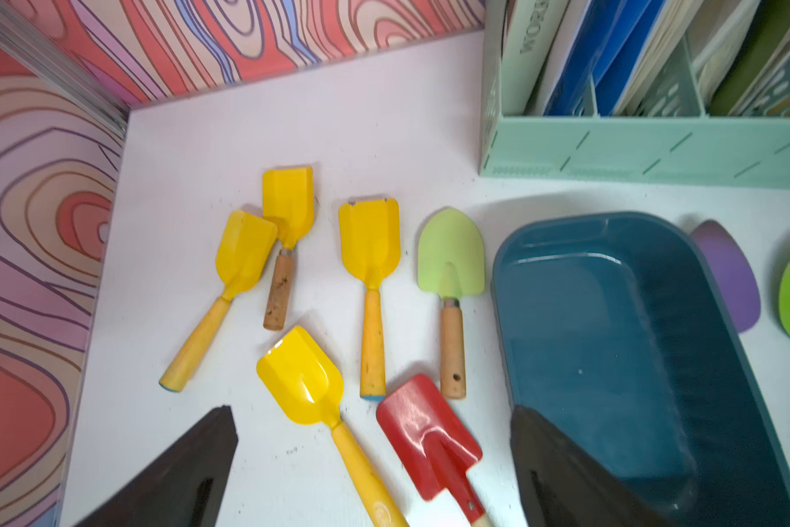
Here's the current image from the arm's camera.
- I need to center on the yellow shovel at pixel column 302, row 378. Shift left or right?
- Left, no doubt.
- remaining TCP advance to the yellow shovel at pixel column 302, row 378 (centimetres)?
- 15.6 centimetres forward.
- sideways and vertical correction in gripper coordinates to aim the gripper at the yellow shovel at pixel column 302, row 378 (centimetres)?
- Move the gripper 6.8 centimetres left and 15.1 centimetres down.
